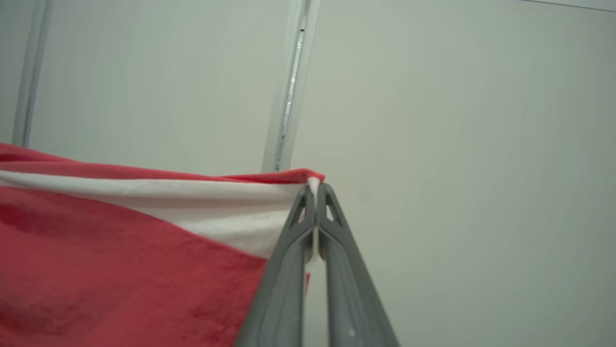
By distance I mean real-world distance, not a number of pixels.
Pixel 431,183 and pixel 363,197: distance?
~0.168 m

So how far away from us is pixel 313,25 in this picture?
~0.642 m

How big is the depth gap between pixel 153,20 and pixel 392,183?
~0.137 m

I'd like the distance from the camera to pixel 363,197.
~0.612 m

From this vantage point, how far off is pixel 275,70?
~0.666 m

Camera distance of pixel 546,180?
~0.537 m

What's the camera depth reading for pixel 431,183?
~0.584 m

